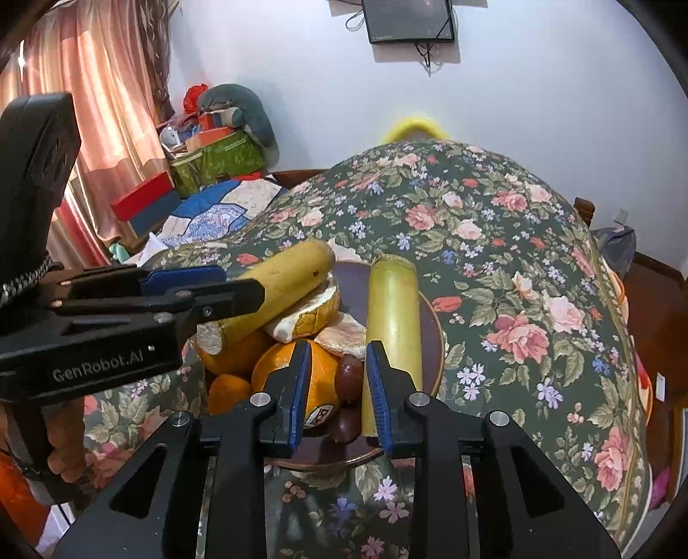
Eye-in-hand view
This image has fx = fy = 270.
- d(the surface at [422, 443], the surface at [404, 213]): 0.335 m
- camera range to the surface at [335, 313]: 0.197 m
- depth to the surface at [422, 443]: 0.062 m
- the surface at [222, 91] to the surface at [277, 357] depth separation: 1.020 m
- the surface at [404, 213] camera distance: 0.356 m
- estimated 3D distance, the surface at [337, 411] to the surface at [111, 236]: 1.812 m
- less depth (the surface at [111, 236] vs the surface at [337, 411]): the surface at [337, 411]
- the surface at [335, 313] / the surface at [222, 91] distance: 1.686 m
